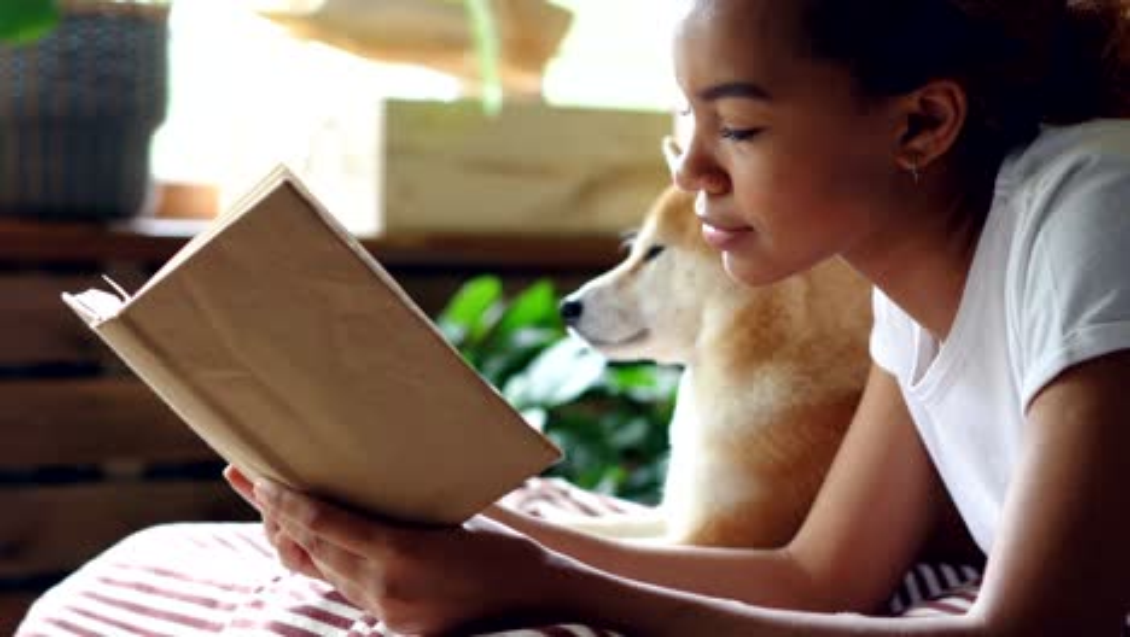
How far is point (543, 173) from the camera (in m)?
3.320
